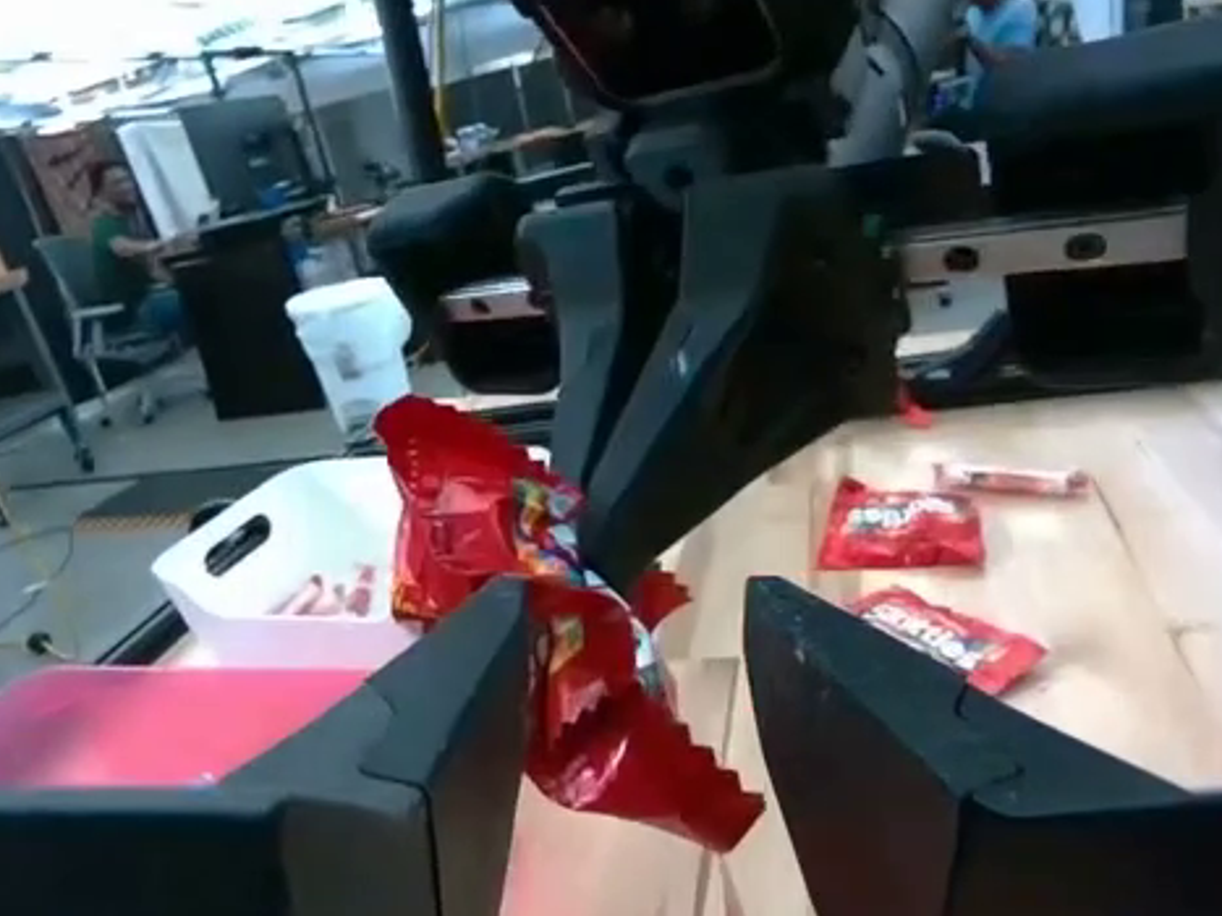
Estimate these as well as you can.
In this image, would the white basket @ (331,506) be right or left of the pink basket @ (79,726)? right
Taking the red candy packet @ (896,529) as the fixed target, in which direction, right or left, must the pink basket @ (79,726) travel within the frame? right
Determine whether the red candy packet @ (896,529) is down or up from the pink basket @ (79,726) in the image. up
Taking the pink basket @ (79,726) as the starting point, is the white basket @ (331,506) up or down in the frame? up
